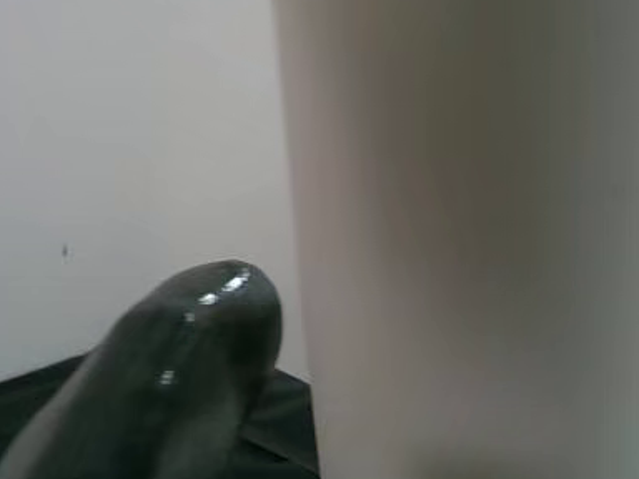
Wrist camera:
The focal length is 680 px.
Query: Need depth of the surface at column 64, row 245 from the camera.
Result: 61.3cm or so.
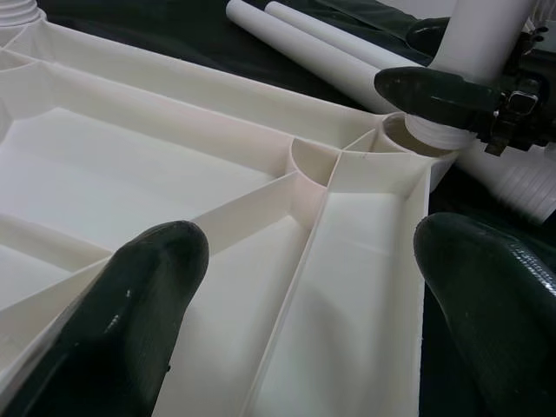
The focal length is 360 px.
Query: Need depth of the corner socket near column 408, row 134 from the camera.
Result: 23.3cm or so.
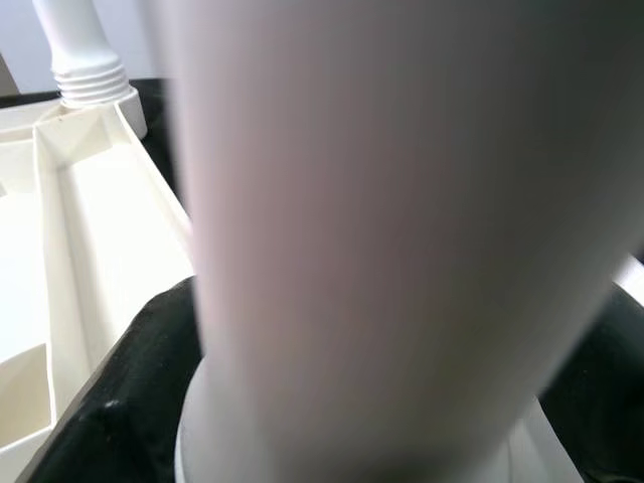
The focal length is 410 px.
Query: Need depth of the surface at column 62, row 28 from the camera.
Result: 30.0cm or so.
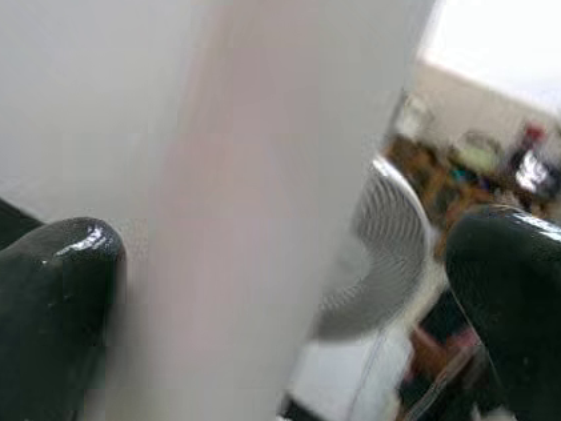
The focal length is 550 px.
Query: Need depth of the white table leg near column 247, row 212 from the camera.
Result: 7.7cm or so.
